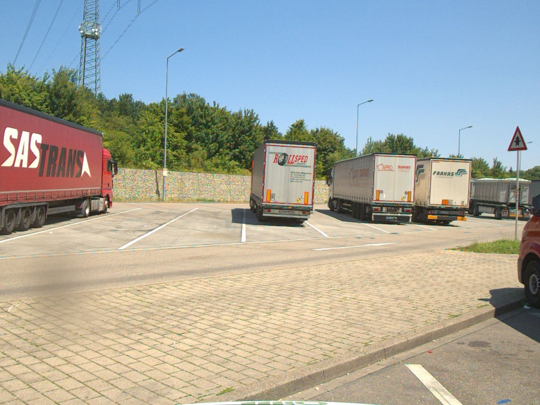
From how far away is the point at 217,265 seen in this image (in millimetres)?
11802

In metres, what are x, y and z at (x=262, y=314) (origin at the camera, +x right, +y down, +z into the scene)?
(-0.09, 1.32, 6.71)

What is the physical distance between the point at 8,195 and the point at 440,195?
81.4ft

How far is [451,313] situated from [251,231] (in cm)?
1627

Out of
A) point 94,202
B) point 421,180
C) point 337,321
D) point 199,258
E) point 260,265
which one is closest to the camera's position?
point 337,321

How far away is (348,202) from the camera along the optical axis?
137 feet

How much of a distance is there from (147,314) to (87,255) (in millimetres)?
7869

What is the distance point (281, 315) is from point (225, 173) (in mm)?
50090

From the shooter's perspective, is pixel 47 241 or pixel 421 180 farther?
pixel 421 180

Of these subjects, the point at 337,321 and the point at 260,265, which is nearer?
the point at 337,321

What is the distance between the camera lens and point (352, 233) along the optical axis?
2424 centimetres

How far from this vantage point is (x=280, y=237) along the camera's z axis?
20.8m

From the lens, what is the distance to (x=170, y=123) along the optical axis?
5451 centimetres

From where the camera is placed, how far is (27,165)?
60.1ft

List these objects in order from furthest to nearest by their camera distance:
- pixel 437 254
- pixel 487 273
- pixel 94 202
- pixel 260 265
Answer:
pixel 94 202, pixel 437 254, pixel 260 265, pixel 487 273

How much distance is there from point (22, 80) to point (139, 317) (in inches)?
1666

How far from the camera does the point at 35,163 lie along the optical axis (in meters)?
19.1

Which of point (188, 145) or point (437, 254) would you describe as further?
point (188, 145)

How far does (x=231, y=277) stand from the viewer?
9140 mm

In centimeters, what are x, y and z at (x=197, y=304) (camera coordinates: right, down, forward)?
(-93, 124, 694)

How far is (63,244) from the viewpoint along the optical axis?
51.4 feet

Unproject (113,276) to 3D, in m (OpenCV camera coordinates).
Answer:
(-2.85, 1.29, 9.83)

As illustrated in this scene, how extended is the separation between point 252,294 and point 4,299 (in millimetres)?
3428
